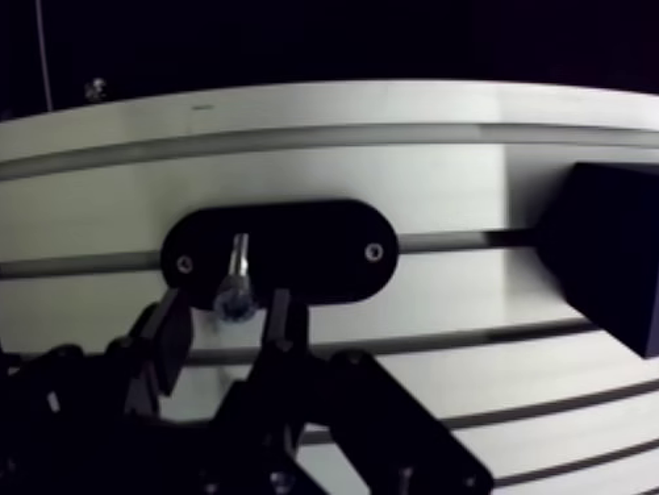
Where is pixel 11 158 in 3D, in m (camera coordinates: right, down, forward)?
(-0.153, -0.044, 0.205)

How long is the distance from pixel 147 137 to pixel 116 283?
0.231ft

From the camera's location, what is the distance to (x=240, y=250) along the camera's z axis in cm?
19.9

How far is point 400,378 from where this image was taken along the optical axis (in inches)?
9.63

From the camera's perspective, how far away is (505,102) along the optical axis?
0.22 meters

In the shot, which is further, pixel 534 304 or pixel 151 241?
pixel 534 304

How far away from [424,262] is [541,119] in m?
0.09

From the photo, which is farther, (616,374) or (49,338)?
(616,374)

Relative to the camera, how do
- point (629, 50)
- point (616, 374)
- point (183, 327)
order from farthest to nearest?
1. point (616, 374)
2. point (629, 50)
3. point (183, 327)

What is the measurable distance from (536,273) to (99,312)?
0.22m

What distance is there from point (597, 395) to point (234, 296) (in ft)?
0.74

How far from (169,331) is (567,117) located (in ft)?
0.66

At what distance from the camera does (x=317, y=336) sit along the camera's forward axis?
236 millimetres

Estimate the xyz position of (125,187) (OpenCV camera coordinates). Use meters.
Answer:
(-0.092, -0.028, 0.215)

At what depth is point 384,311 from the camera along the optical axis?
236 millimetres

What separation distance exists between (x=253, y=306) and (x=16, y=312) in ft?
0.47

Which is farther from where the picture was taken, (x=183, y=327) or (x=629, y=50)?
(x=629, y=50)

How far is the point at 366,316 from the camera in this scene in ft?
0.77

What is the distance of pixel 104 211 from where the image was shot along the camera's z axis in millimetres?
216

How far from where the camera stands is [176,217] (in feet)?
0.72

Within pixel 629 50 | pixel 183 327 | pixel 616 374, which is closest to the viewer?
pixel 183 327

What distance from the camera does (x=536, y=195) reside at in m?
0.23

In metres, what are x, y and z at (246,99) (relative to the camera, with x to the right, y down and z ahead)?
(-0.035, -0.064, 0.209)
